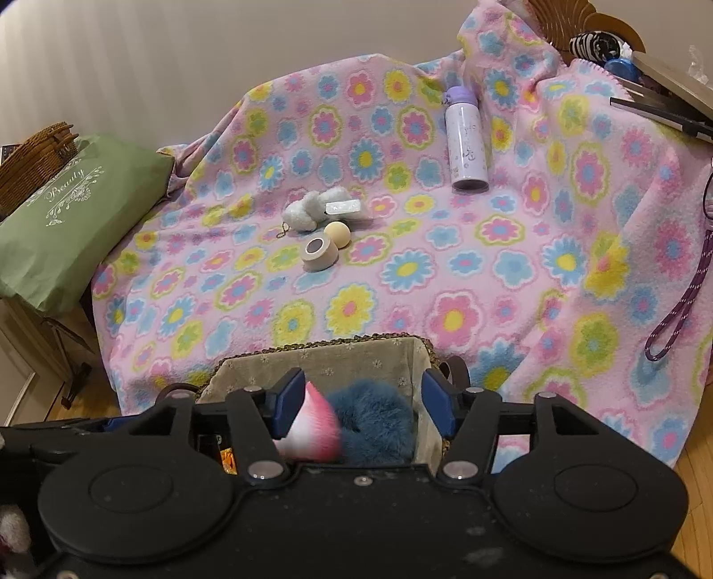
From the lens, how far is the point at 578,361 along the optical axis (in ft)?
0.83

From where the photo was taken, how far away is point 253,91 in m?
0.55

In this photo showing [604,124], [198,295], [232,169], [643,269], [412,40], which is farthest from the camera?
[232,169]

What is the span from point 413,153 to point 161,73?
62.2cm

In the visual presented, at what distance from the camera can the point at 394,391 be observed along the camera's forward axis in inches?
11.78

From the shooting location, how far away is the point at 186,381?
0.37m

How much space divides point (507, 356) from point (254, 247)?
0.43 meters

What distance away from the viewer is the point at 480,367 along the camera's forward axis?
29.2cm

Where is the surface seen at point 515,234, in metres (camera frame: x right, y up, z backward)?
(0.189, 0.074, -0.389)

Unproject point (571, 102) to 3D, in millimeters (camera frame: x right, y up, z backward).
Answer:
(249, 231, -297)

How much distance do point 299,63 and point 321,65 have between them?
51 mm

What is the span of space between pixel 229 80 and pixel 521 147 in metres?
0.60

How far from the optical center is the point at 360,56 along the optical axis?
50.9 cm

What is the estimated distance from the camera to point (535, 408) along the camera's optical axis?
0.261ft

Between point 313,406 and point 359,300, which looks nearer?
point 313,406

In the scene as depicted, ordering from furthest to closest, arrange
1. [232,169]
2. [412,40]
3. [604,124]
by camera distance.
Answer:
[232,169] → [412,40] → [604,124]

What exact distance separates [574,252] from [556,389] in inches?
6.40

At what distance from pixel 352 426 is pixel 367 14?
0.68 m

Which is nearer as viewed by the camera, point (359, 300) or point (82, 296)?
point (359, 300)

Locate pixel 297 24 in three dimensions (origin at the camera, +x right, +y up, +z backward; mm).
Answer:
(-135, 532, -488)

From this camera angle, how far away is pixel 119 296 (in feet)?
1.63

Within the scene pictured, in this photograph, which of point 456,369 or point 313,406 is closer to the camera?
point 456,369

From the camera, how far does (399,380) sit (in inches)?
12.78
